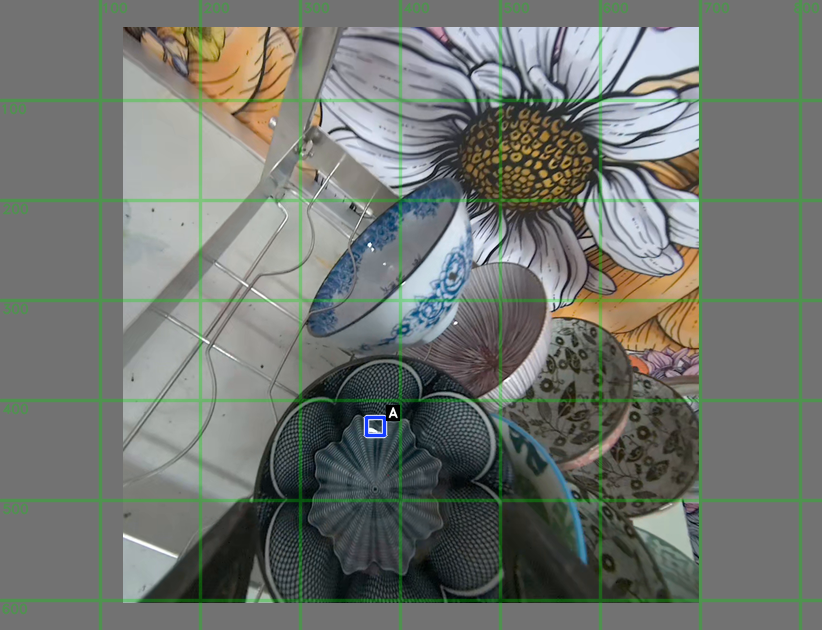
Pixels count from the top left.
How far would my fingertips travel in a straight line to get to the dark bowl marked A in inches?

3.2 inches.

